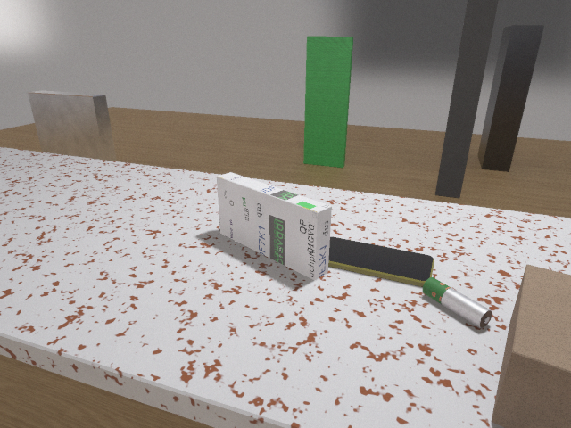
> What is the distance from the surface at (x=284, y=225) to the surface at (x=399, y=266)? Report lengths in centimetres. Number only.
15.0
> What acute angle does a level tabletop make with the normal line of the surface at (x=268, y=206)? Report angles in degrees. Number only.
0
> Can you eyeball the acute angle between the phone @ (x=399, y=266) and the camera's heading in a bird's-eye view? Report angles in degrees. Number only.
67
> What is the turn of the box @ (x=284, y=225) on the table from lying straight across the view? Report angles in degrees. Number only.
43
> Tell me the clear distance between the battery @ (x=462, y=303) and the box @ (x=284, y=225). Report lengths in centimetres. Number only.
11.0
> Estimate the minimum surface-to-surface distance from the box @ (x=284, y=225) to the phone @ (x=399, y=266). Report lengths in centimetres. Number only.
0.5
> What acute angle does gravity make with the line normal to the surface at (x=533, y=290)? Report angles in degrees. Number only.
0
